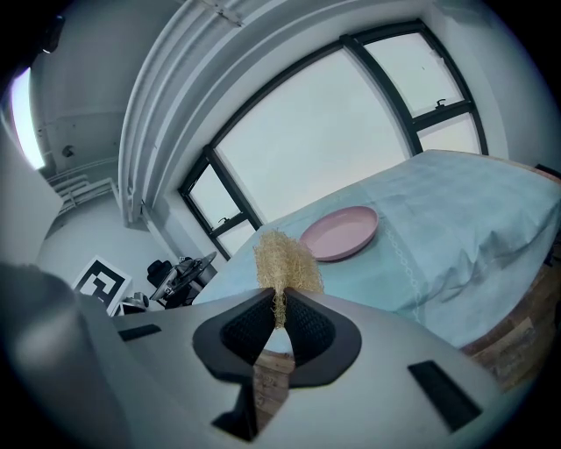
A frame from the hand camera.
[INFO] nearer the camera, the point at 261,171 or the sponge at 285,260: The sponge at 285,260
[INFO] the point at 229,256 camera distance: 80.4 inches
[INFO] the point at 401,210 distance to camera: 11.9 inches
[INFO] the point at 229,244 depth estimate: 75.2 inches
